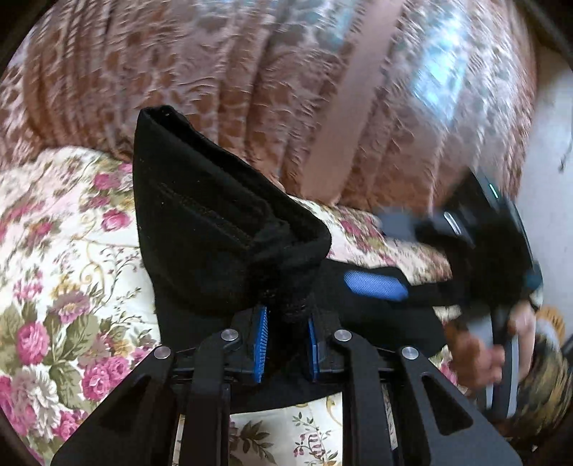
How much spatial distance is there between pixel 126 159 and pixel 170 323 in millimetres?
469

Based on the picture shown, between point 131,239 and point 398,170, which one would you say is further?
point 398,170

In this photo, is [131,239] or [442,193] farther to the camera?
[442,193]

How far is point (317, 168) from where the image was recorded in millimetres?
561

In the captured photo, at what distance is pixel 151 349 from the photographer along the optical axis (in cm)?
16.7

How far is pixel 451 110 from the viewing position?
449 mm

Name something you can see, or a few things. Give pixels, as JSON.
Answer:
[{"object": "bedspread", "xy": [54, 269]}]

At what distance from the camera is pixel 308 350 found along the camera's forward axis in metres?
0.075

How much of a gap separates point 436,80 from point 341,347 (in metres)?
0.739

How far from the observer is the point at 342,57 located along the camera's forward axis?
1.267ft

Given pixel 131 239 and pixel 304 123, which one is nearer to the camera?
pixel 131 239

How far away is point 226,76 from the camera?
0.369 meters

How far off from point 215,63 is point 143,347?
1.614 feet

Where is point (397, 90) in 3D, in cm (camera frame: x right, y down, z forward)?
(29.8, -40.2, 43.8)

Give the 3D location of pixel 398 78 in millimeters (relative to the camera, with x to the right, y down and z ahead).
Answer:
(297, -428, 413)

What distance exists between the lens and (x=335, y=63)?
40.9cm

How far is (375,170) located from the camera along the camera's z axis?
24.22 inches

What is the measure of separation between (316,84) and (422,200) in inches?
19.28
